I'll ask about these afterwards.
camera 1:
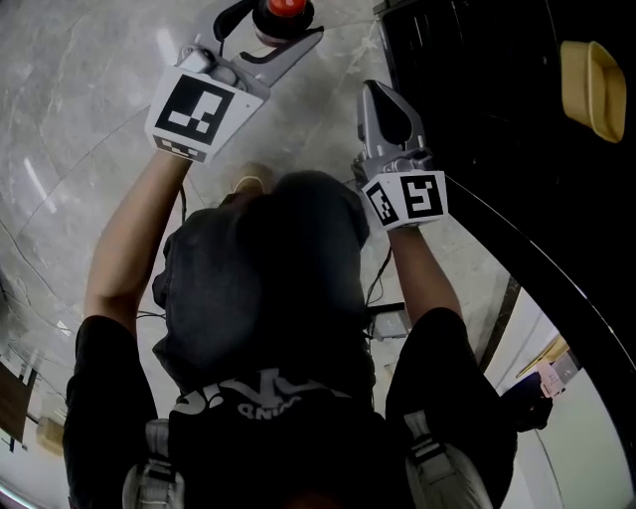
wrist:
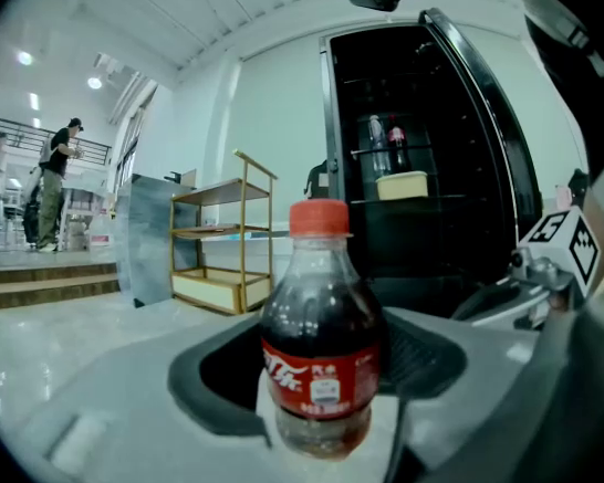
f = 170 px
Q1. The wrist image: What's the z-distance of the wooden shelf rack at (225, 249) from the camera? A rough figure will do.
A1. 43 inches

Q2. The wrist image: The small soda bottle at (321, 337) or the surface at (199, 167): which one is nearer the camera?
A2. the small soda bottle at (321, 337)

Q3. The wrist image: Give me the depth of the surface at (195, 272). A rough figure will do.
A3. 43 inches

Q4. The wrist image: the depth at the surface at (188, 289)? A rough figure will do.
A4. 33 inches

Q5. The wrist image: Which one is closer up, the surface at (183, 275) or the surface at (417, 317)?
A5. the surface at (417, 317)

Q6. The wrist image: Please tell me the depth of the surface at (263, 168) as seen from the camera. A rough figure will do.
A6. 33 inches

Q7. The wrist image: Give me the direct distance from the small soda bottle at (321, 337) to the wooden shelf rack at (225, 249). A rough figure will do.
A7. 46 inches

